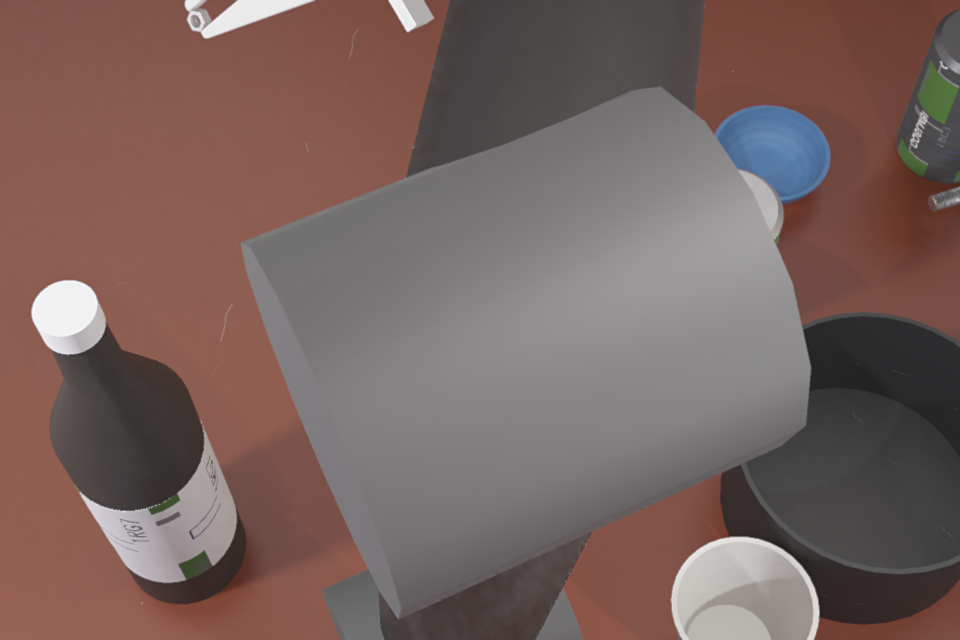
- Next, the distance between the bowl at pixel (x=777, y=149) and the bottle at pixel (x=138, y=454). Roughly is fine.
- 0.55 m
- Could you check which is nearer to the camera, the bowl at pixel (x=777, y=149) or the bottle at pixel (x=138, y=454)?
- The bottle
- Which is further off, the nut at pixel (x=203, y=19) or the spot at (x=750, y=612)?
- The spot at (x=750, y=612)
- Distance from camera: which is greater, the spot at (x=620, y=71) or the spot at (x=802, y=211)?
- The spot at (x=802, y=211)
